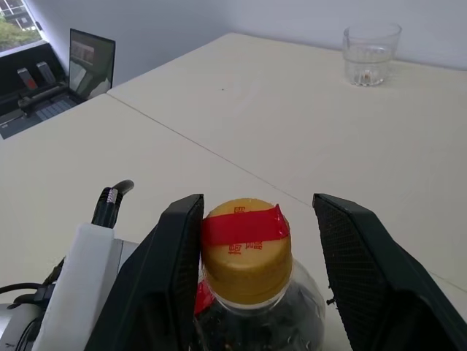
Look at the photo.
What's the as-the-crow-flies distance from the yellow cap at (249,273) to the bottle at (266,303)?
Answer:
1.7 centimeters.
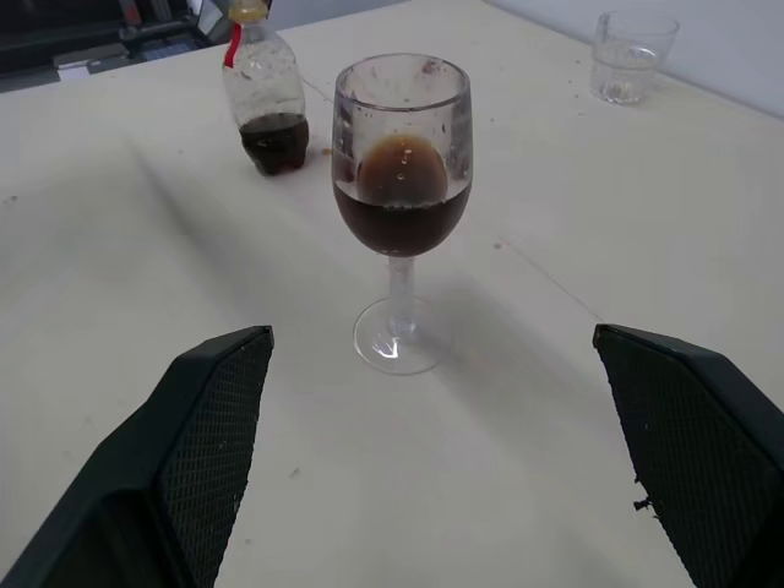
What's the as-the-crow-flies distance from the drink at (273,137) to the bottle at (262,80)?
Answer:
4.8 centimeters.
